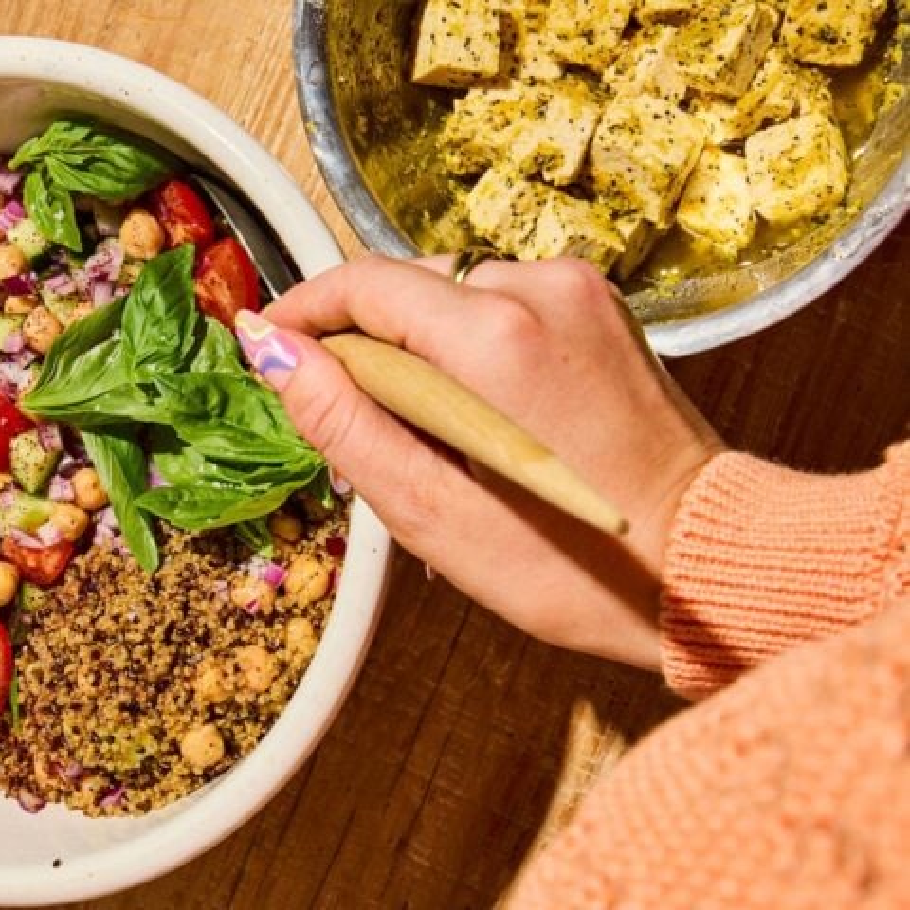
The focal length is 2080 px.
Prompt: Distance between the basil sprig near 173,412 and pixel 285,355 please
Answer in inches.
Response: 2.8

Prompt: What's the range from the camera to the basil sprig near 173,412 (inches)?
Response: 22.1

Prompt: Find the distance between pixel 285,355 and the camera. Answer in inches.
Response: 19.6

